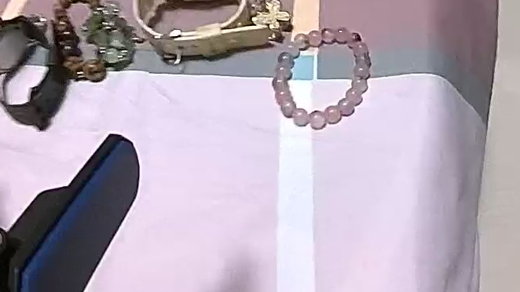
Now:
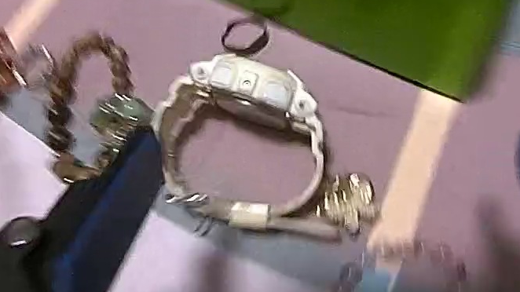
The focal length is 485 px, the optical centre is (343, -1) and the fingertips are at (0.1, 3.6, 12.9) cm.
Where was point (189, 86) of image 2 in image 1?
out of view
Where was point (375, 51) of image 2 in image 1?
out of view
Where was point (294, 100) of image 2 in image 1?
out of view
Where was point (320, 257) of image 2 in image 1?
[261, 58]
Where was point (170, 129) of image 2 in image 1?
[144, 14]
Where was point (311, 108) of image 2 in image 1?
out of view
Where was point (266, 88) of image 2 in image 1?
out of view
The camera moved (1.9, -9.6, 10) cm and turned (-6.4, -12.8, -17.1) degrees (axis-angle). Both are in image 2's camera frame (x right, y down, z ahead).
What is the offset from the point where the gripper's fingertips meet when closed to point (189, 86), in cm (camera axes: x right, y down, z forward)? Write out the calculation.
Same point in image 1: out of view, so can't triangulate
Depth ≈ 16.7 cm
Right of the camera ≈ -5.6 cm
Down from the camera ≈ 3.2 cm
Offset = (right, down, depth) - fingertips = (-5.6, 3.2, 16.7) - (0.1, 3.6, 12.9) = (-5.7, -0.4, 3.8) cm
Between the fingers? no
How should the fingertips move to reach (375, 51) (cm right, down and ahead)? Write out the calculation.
Same point in image 1: out of view, so can't triangulate
Depth ≈ 19.7 cm
Right of the camera = (x - centre x) * depth / focal length = (375 - 343) * 19.7 / 485 = 1.3 cm
Down from the camera = (y - centre y) * depth / focal length = (51 - (-1)) * 19.7 / 485 = 2.1 cm
Offset = (right, down, depth) - fingertips = (1.3, 2.1, 19.7) - (0.1, 3.6, 12.9) = (1.2, -1.5, 6.8) cm
Between the fingers? no
